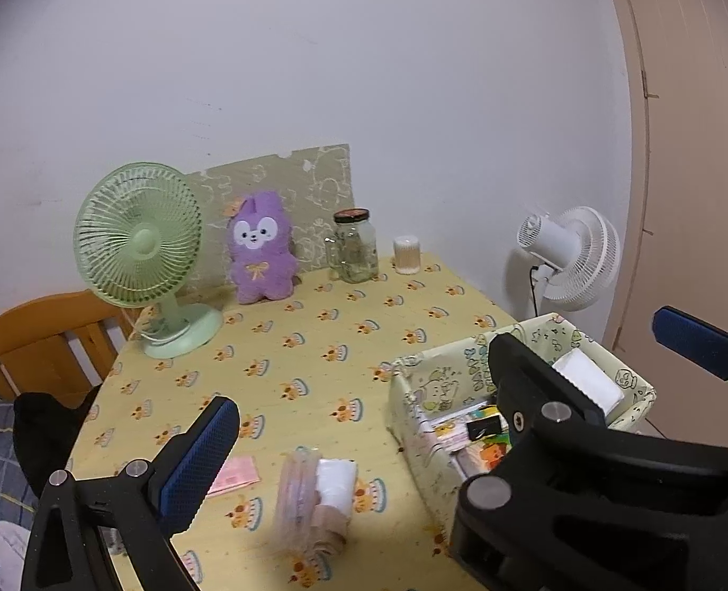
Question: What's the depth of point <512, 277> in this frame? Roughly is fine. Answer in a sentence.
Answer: The distance between the lens and point <512, 277> is 927 millimeters.

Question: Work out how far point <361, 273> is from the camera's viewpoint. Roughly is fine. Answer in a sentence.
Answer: In camera coordinates, point <361, 273> has a depth of 665 millimeters.

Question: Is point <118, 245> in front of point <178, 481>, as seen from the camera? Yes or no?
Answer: no

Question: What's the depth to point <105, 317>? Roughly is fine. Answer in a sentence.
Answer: From the look of it, point <105, 317> is 617 millimeters from the camera.

